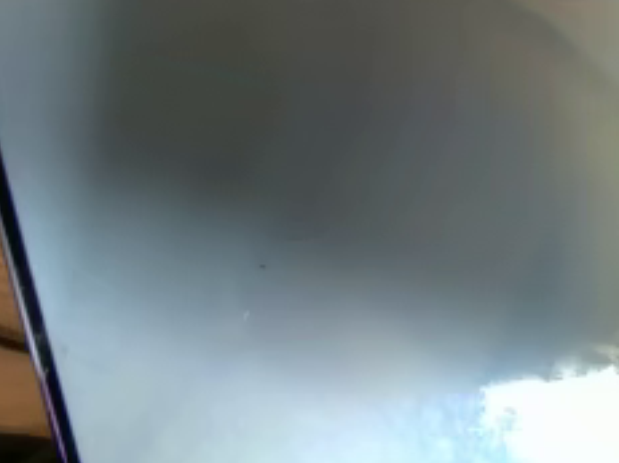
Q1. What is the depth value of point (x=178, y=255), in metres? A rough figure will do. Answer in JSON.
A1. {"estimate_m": 0.07}

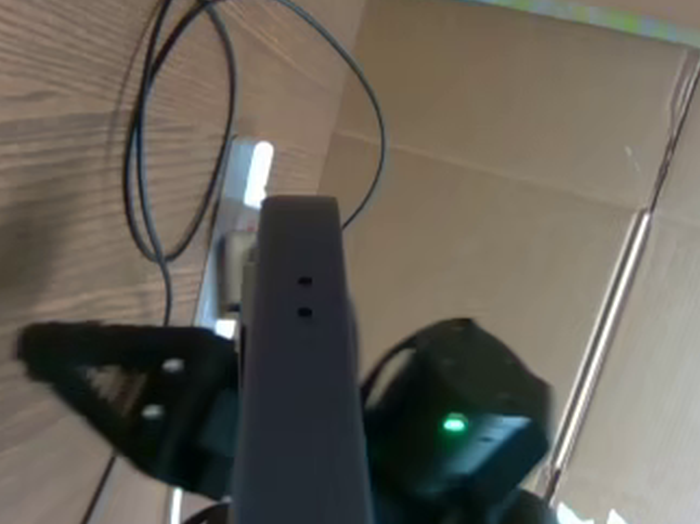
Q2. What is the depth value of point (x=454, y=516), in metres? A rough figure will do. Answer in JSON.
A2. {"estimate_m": 0.32}

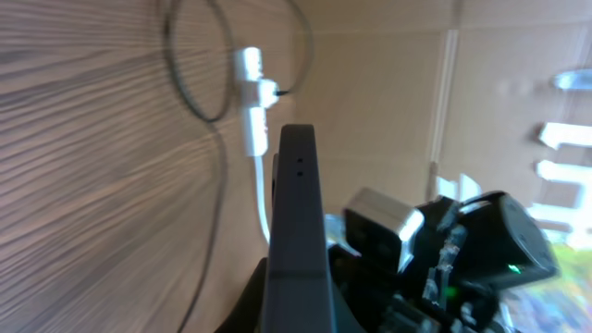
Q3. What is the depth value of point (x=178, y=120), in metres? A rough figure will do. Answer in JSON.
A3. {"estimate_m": 0.39}

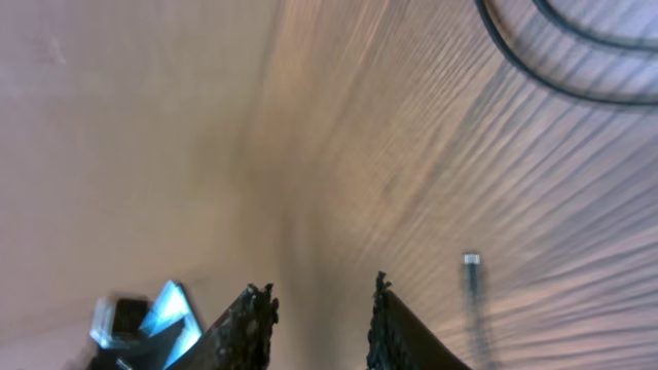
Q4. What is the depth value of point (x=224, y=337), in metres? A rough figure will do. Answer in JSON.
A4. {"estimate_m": 0.06}

